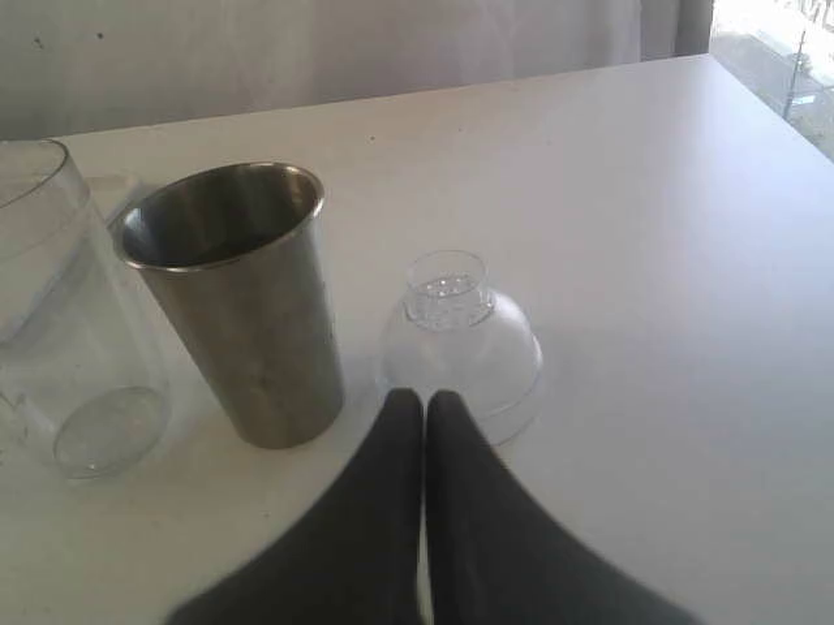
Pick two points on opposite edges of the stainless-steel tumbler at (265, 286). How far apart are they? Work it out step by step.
True size: about 14.1 cm
Endpoints: (192, 175), (343, 405)
Apparent size = sqrt((343 - 192)^2 + (405 - 175)^2) = 275 px
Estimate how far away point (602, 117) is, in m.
0.613
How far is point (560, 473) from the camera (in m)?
0.301
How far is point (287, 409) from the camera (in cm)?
31.6
